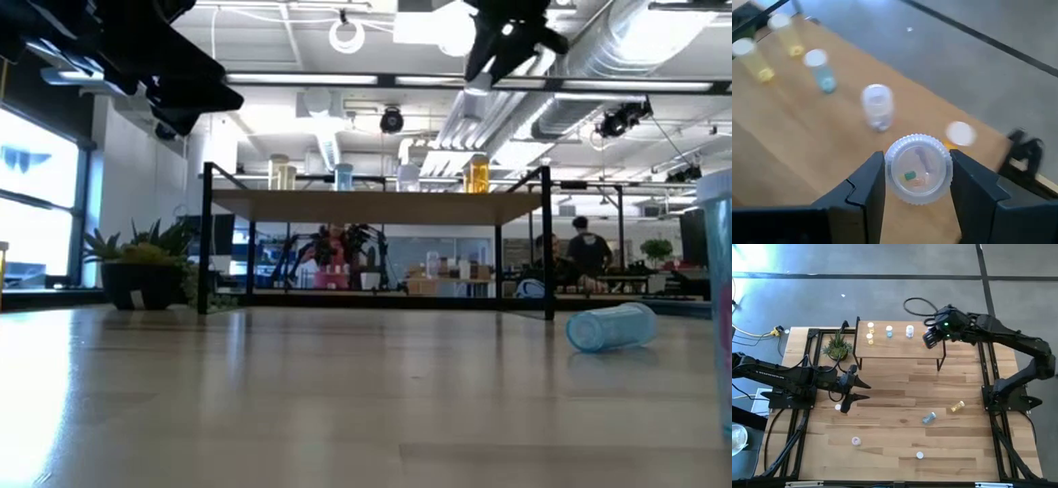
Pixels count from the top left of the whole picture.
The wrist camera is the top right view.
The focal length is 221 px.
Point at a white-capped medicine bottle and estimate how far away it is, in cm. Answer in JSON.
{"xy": [918, 169], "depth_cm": 10.2}
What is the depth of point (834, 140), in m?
0.280
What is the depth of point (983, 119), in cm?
135.2
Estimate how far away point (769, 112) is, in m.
0.297
